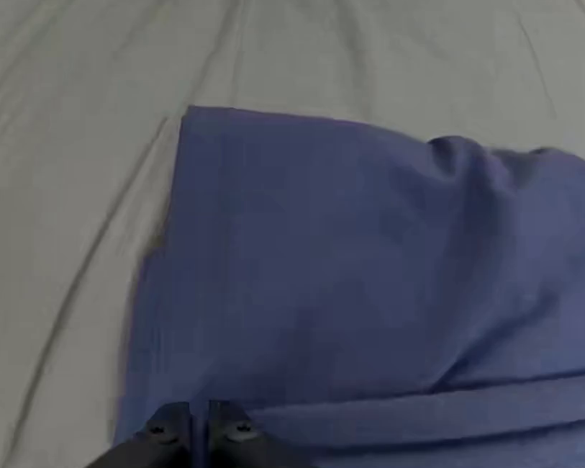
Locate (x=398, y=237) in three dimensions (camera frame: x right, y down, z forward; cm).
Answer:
(4.7, 0.2, 17.9)

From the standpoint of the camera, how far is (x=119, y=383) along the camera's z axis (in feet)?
0.40

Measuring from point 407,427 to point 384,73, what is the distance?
186mm

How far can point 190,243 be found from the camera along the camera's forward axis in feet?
0.50

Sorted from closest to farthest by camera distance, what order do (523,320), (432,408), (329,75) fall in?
(432,408), (523,320), (329,75)

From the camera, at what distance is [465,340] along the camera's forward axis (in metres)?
0.16

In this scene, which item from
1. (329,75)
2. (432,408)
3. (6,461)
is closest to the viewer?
(6,461)

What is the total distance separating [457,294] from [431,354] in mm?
31

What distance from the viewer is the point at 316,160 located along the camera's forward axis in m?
0.18

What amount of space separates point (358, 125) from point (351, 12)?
0.358ft

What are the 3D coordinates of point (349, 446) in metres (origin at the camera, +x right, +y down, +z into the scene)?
(0.023, 0.075, 0.135)

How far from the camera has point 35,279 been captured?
127mm

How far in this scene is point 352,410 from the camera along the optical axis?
140 mm

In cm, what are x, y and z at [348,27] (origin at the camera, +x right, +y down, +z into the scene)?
(4.1, -13.0, 24.2)

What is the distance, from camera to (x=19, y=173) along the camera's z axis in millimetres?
142

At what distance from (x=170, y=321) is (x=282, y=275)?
0.149 feet

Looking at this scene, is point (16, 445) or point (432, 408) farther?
point (432, 408)

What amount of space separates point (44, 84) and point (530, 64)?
0.36m

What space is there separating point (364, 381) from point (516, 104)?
0.23 metres

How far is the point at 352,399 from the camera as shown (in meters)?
0.14

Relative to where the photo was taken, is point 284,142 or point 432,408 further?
point 284,142

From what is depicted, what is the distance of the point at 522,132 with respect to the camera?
0.25 metres

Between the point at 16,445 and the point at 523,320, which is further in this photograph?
the point at 523,320
